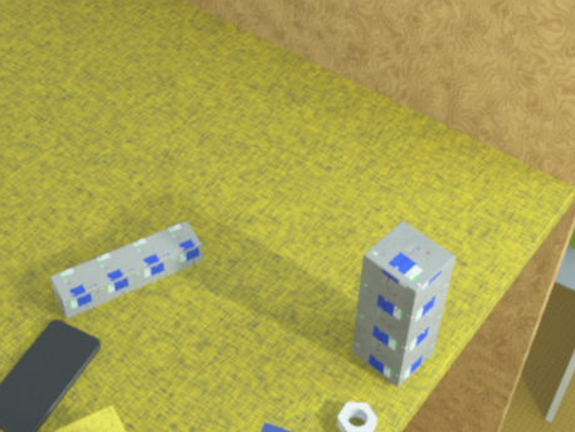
Input: Report the depth value at pixel (78,305). Reply in plain English.
Output: The camera is 1.25 metres from pixel (78,305).
Input: From where the camera stands, is pixel (441,388) or pixel (393,336) closer? Reply in plain English.
Output: Pixel (393,336) is closer to the camera.
Input: I'd like the distance from the camera to pixel (418,365). Reply in plain English.
Output: Approximately 1.22 metres.
Input: Please give distance of pixel (368,266) from pixel (441,388). Reply in plain English.
Output: The distance is about 0.93 metres.
